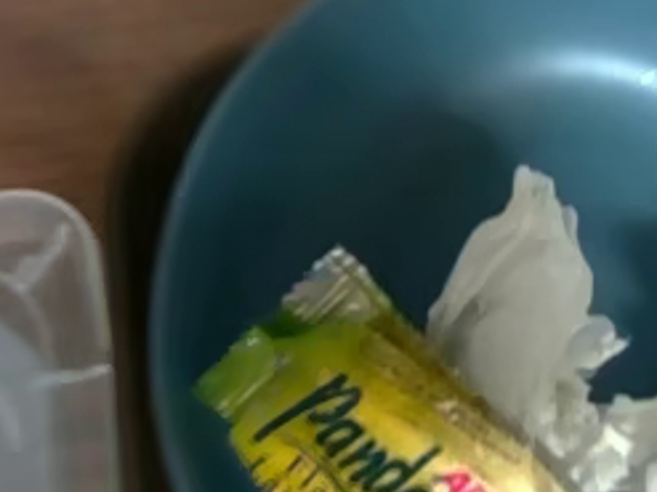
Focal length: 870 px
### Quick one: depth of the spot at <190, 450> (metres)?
About 0.176 metres.

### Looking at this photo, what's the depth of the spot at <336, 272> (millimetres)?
About 180 millimetres.

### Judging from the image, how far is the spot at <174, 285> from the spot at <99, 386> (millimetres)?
About 55 millimetres.

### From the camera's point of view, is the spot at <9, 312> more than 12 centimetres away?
Yes.

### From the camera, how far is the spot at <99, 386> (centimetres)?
About 22.6 centimetres.

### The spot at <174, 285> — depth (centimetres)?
About 18.4 centimetres.

